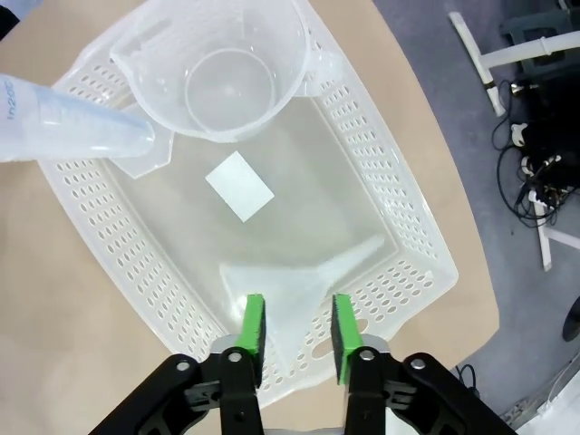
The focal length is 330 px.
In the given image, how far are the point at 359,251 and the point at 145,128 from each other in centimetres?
21.1

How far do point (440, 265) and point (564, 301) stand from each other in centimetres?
189.8

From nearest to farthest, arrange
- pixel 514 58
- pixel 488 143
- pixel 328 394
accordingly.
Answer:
pixel 328 394 < pixel 514 58 < pixel 488 143

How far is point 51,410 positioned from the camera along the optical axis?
296 millimetres

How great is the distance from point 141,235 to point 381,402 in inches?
9.44

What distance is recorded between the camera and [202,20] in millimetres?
208

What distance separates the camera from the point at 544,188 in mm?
1138

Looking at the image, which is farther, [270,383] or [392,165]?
[270,383]

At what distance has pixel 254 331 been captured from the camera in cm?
12.4

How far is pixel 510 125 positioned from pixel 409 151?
125.9cm

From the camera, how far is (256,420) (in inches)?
3.08

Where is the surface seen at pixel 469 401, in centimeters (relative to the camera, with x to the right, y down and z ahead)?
(5.5, 5.5, 8.1)

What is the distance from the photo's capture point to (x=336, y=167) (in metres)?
0.279

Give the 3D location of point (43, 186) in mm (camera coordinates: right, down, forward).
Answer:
(-237, -36, 248)

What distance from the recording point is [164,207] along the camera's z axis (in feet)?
0.879

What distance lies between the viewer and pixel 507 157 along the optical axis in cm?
118.6

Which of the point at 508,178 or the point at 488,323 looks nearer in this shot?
the point at 488,323

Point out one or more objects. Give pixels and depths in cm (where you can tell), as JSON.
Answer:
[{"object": "clear beaker", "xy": [227, 73]}, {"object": "graduated cylinder", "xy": [63, 128], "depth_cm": 11.2}, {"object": "white square slip", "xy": [241, 185], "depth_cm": 27.2}, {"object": "clear funnel", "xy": [312, 271]}]
